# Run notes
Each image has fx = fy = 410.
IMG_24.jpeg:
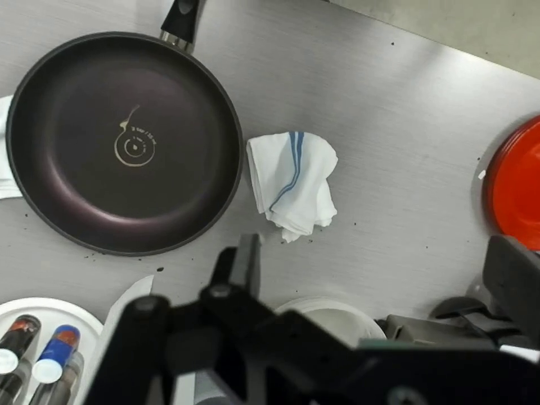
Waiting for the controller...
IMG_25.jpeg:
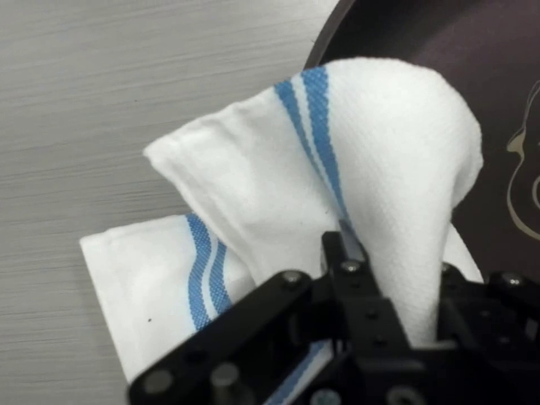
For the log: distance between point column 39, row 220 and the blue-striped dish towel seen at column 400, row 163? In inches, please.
It comes to 11 inches.
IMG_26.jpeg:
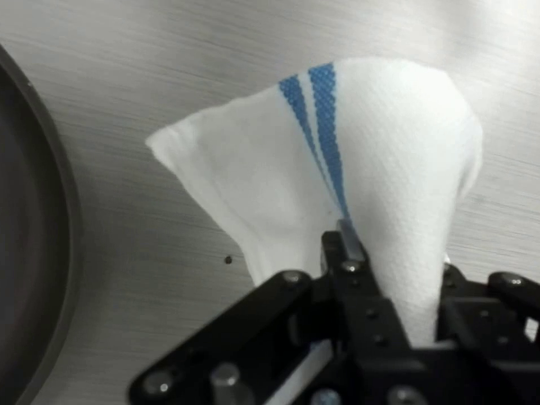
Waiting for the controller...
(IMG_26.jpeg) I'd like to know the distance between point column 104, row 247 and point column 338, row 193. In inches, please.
It comes to 8 inches.
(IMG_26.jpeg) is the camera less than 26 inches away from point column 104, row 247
Yes
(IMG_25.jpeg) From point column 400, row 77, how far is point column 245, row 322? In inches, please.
Somewhere around 4 inches.
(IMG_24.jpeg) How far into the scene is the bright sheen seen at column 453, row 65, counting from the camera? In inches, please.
Depth: 25 inches.
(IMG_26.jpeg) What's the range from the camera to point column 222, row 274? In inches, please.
Somewhere near 12 inches.
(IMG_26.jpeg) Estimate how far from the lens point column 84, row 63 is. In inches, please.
11 inches or so.
